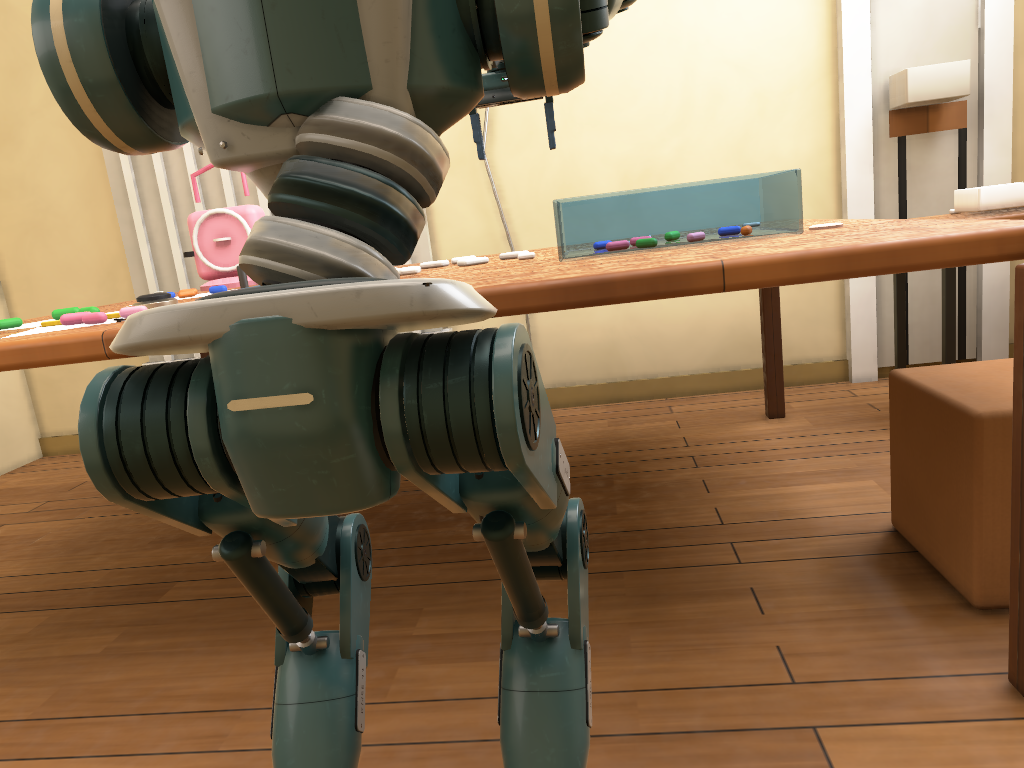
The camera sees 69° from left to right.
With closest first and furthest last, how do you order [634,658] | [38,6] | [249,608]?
1. [38,6]
2. [634,658]
3. [249,608]

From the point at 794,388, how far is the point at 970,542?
5.855ft

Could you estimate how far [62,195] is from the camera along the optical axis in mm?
3271

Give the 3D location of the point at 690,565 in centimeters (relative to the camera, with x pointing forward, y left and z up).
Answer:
(168.1, -40.3, -40.9)

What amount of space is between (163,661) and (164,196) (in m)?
2.220

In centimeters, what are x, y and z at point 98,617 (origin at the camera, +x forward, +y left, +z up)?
(178.8, 99.2, -56.0)

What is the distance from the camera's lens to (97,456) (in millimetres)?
579

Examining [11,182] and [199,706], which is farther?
[11,182]

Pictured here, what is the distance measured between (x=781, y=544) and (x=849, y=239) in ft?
2.646

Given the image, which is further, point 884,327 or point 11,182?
point 11,182

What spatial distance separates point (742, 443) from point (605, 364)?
0.859 metres

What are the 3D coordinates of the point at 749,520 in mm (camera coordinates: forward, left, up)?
(1878, -598, -344)

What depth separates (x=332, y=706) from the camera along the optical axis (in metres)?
0.849

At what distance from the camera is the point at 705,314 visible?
122.64 inches

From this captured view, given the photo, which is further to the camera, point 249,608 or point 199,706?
point 249,608

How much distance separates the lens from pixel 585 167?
119.46 inches

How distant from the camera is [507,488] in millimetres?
684

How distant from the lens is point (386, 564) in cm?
188.4

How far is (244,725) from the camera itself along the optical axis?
1.303m

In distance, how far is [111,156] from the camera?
3.142 m

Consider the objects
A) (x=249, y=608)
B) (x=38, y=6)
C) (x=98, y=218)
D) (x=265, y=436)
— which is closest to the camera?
(x=265, y=436)

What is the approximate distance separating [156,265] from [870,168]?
296.1 centimetres

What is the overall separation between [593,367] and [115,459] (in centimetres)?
271.3
